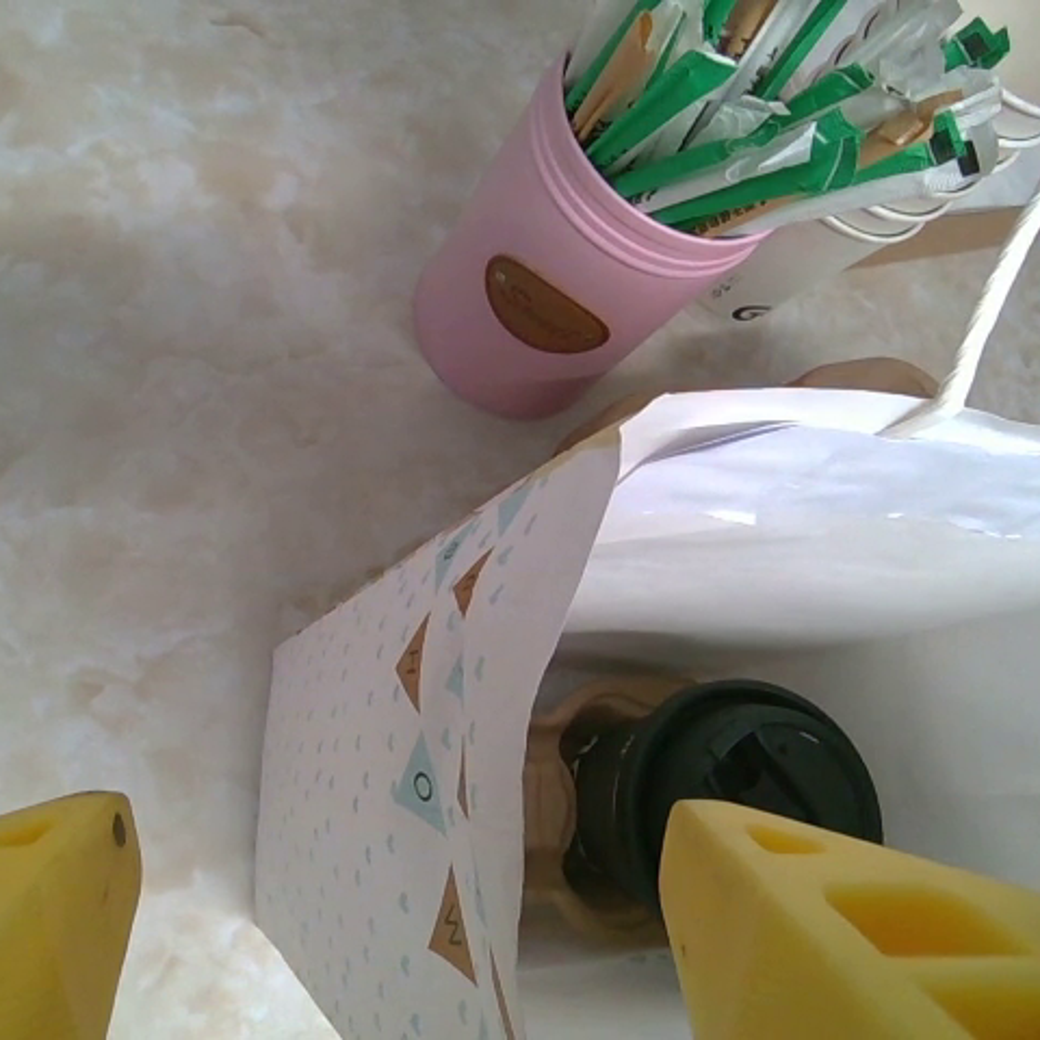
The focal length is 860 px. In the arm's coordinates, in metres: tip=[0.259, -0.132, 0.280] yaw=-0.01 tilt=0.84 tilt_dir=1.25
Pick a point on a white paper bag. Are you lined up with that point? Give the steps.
White paper bag: at (752, 531)
Spot straight below the gripper: (181, 826)
Error right in the image ≈ 0.103 m
Error up in the image ≈ 0.064 m
Image right, in the arm's axes = (cos(yaw), sin(yaw)) = (cos(-0.01), sin(-0.01)) = (1.000, -0.010)
Image up, in the arm's axes = (-sin(yaw), cos(yaw)) = (0.010, 1.000)
Move = error right × image right + error up × image up = 0.103 × (1.000, -0.010) + 0.064 × (0.010, 1.000) = (0.104, 0.063) m
Target = tip + move = (0.259, -0.132) + (0.104, 0.063) = (0.363, -0.069) m
Distance to move = √(0.104² + 0.063²) = 0.122 m
Lined up (within 0.02 m)? 0.122 ≥ 0.02, so no
